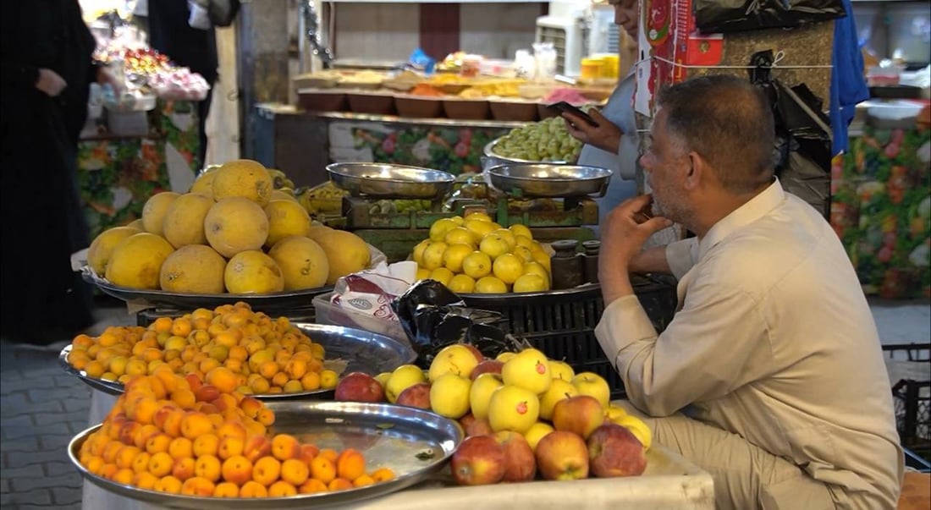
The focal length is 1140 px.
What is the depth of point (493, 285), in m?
3.09
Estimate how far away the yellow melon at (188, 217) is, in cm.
315.2
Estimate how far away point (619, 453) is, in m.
2.01
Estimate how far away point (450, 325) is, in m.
2.59
